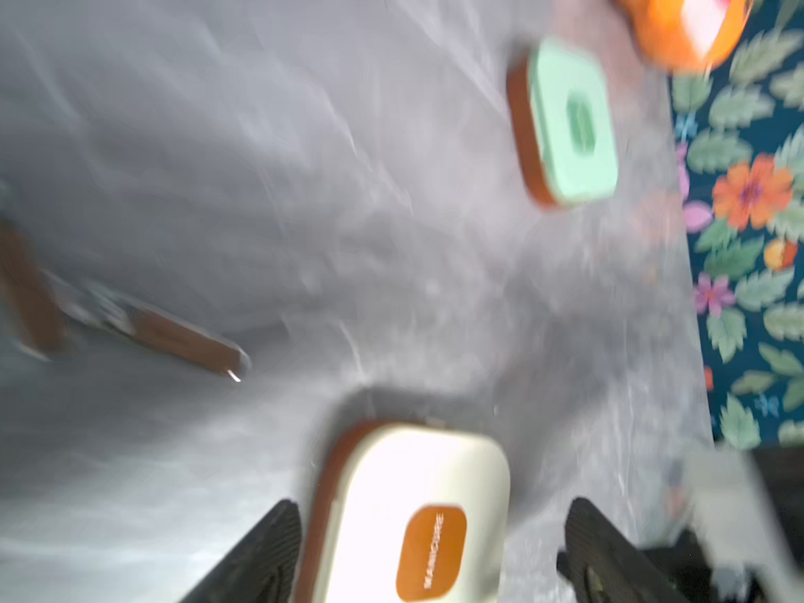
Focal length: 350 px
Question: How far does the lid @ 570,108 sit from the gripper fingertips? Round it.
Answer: 11 inches

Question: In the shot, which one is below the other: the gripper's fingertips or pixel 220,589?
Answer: pixel 220,589

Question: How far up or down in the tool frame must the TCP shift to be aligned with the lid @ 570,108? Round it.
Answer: up: 4 inches

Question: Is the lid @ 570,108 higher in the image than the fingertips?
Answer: yes

